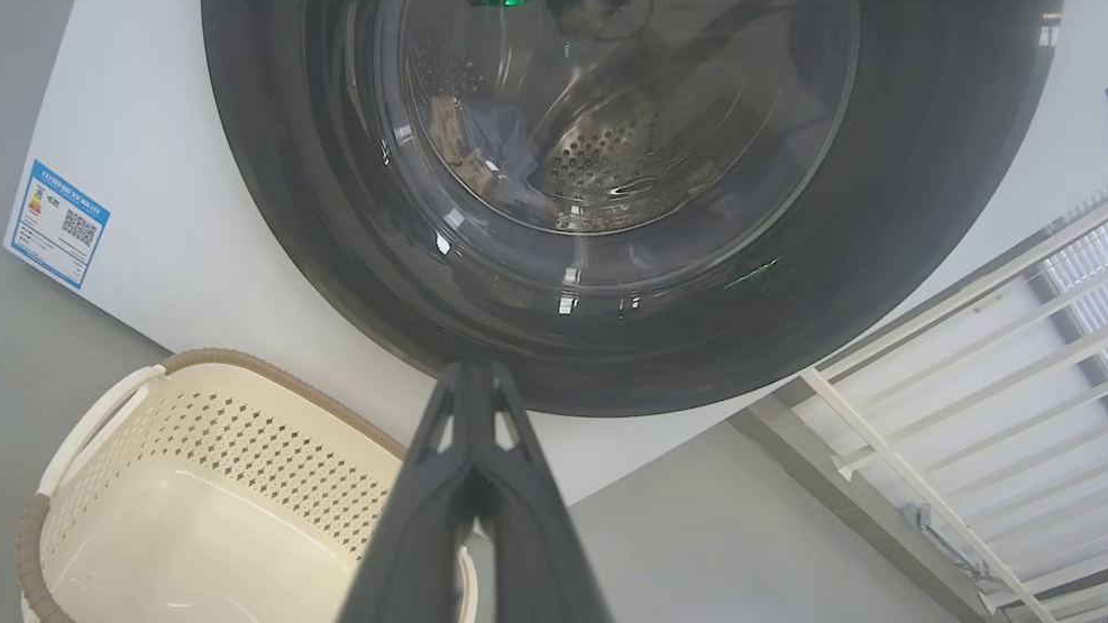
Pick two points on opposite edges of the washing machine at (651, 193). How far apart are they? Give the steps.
True size ~ 80.3 cm
Edge pixels: (15, 193), (1092, 193)
Apparent size = 1092 - 15 = 1077 px
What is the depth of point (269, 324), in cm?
48.9
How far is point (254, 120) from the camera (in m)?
0.347
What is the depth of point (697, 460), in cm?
124.2
